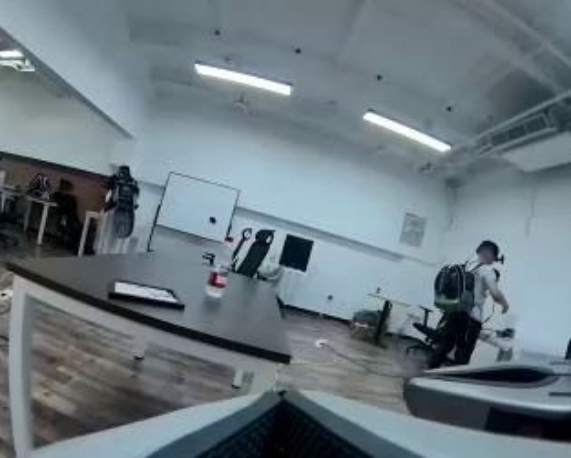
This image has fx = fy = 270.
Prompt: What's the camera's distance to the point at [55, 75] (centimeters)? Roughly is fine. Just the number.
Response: 232

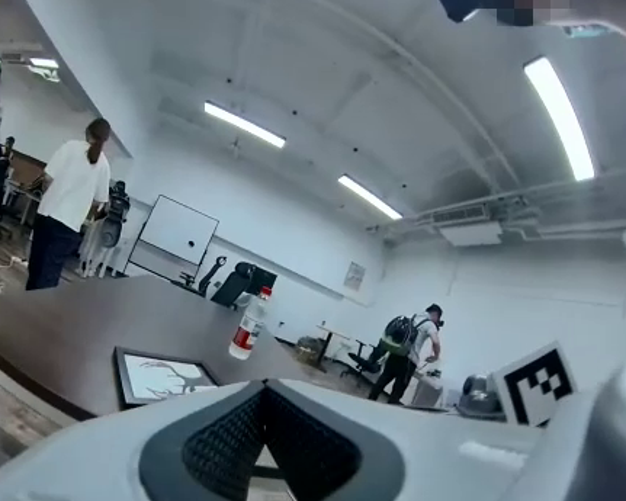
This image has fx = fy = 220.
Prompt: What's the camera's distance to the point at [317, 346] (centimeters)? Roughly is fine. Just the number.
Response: 425

